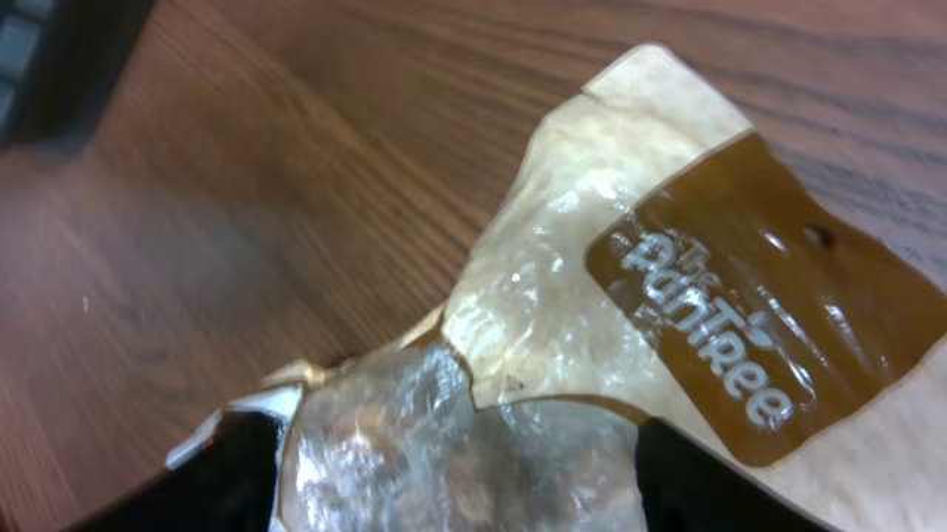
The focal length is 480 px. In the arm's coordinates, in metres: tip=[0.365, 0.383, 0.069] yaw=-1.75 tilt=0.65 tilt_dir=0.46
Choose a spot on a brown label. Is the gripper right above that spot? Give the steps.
Brown label: at (787, 318)
Going straight down, the gripper lands at: (537, 397)
Error right in the picture ~ 0.062 m
Error up in the picture ~ 0.023 m
Picture right, in the arm's axes = (cos(yaw), sin(yaw)) = (cos(-1.75), sin(-1.75)) = (-0.178, -0.984)
Picture up, in the arm's axes = (-sin(yaw), cos(yaw)) = (0.984, -0.178)
Move = error right * picture right + error up * picture up = 0.062 * (-0.178, -0.984) + 0.023 * (0.984, -0.178) = (0.012, -0.065) m
New position = tip + move = (0.365, 0.383) + (0.012, -0.065) = (0.377, 0.318) m
Distance to move = sqrt(0.012**2 + (-0.065)**2) = 0.066 m
Lined up (within 0.02 m)? 0.066 >= 0.02, so no
